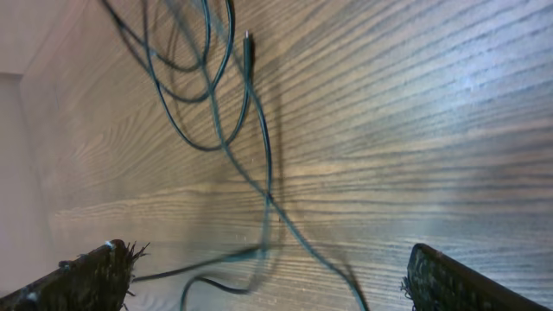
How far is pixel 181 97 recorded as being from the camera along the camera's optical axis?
0.34 meters

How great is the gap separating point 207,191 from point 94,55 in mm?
339

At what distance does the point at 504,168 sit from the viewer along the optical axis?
162mm

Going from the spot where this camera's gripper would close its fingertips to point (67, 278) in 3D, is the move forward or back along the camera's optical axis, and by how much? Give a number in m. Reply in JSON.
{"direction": "back", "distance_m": 0.027}

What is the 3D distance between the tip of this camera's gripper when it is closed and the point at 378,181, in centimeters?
13.8

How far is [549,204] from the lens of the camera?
15.3 centimetres

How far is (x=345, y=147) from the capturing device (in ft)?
0.72

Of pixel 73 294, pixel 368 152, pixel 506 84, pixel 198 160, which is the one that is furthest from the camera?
pixel 198 160

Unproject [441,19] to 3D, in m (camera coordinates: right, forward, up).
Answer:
(0.104, 0.171, 0.083)

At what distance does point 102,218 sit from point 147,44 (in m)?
0.36

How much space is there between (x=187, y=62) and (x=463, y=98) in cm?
27.4

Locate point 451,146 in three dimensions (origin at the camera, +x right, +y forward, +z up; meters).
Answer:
(0.113, 0.177, 0.005)

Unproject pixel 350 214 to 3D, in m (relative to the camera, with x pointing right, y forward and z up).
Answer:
(0.061, 0.225, -0.049)

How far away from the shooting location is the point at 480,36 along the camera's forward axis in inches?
6.35

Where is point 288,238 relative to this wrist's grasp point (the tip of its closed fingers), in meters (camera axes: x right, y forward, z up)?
(0.014, 0.172, -0.045)

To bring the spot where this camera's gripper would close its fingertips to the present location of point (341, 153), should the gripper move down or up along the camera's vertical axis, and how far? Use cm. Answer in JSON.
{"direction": "up", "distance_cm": 3.5}

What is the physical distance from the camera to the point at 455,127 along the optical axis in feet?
0.57

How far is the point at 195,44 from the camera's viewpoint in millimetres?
312

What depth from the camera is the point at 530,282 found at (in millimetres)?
162

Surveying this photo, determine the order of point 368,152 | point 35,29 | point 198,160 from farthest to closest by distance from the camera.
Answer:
point 35,29, point 198,160, point 368,152

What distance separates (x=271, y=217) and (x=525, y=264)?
187 mm

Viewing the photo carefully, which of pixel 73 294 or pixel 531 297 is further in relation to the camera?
pixel 531 297

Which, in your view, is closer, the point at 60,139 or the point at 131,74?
the point at 131,74

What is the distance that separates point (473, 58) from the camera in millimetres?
164

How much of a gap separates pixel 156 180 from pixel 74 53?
13.05 inches

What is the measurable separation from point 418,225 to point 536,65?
0.12m

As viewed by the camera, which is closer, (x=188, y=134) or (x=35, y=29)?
(x=188, y=134)
